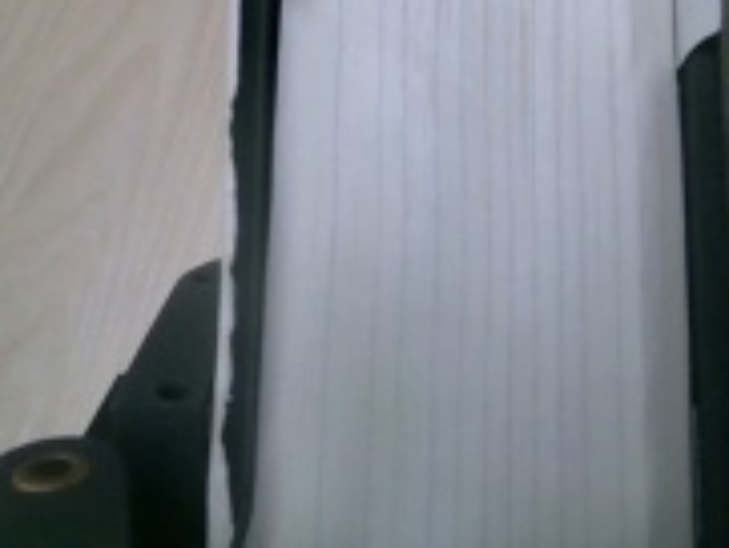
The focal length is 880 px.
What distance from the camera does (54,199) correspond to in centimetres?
28.5

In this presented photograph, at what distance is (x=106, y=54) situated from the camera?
0.979 feet

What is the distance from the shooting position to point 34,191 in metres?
0.286

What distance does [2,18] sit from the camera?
0.986 ft

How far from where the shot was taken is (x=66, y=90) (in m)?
0.295

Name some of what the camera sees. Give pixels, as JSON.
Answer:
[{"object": "white page block", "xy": [485, 247]}]

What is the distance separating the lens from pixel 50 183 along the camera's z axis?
28.7 cm

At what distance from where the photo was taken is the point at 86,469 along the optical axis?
0.231ft
